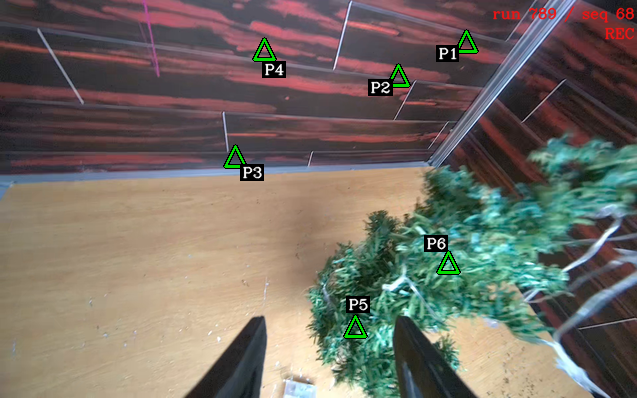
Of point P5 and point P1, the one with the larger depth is point P1.
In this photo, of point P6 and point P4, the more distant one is point P4.
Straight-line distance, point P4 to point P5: 17.2 in.
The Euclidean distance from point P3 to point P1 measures 24.1 in.
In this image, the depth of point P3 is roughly 22.4 in.
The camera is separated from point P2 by 21.0 in.
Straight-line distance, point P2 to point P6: 19.4 in.
